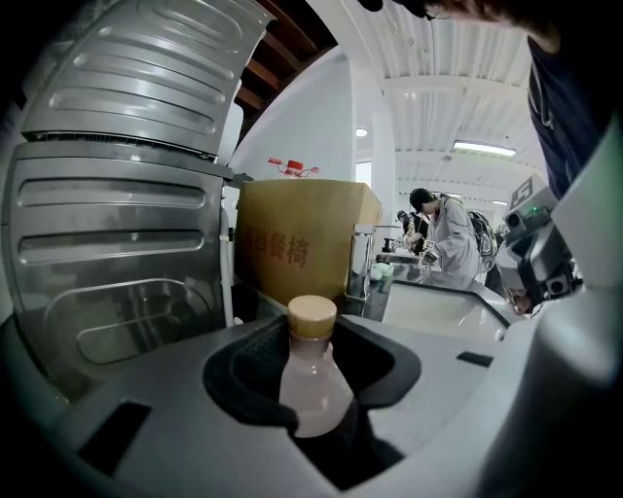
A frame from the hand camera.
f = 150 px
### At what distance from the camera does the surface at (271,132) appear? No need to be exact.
About 1288 millimeters.

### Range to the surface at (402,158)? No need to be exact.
About 2760 millimeters.

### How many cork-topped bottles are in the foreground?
There is one cork-topped bottle in the foreground.

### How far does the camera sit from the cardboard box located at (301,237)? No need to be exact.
About 443 millimeters.

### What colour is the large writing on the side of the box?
The writing is red.

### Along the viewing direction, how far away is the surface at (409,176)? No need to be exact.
About 3866 millimeters.

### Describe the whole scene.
A bottle with a cork-like top is in the foreground, near the dark pads of the gripper. Behind it are a brown cardboard box with printed characters and shiny ribbed metal panels on the left. On the right, a person with dark headwear and pale clothing leans over a work area in a white room.

